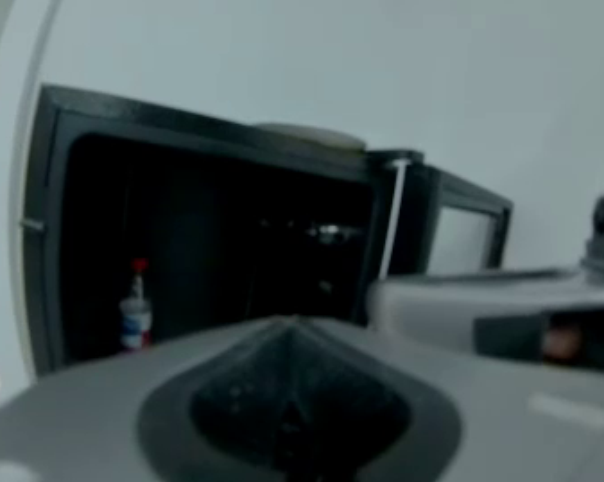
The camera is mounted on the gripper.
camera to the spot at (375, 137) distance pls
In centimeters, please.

The depth is 71.9 centimeters.

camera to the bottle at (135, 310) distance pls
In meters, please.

Estimated at 0.450 meters.

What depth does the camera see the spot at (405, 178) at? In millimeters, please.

It's roughly 299 millimeters from the lens.

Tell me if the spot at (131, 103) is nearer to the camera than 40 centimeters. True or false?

True

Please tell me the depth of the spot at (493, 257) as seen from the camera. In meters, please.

Somewhere near 0.521 meters.

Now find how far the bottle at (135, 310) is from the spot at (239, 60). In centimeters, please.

About 56.9 centimeters.

